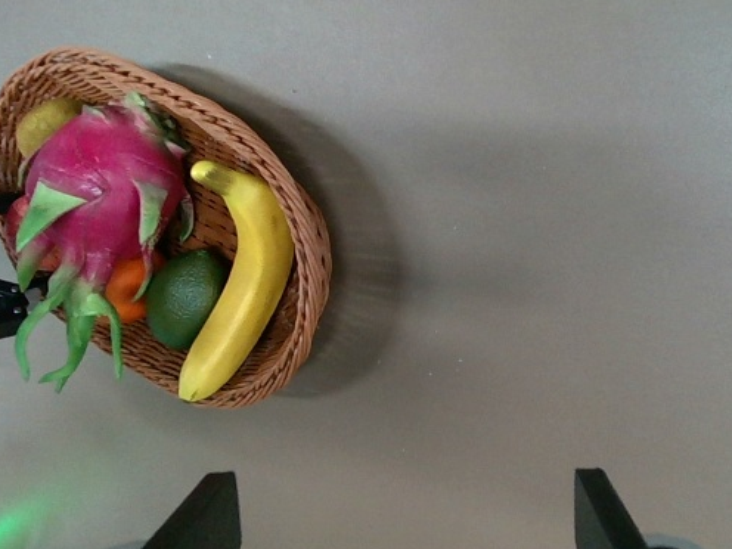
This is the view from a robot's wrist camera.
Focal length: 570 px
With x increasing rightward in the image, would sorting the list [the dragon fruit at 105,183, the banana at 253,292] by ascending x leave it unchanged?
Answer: Yes
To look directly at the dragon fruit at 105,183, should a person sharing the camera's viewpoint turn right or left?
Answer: Left
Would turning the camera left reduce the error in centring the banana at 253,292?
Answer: Yes
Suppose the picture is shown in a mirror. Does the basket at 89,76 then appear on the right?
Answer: Yes
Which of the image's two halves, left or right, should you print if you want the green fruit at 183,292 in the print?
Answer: Left
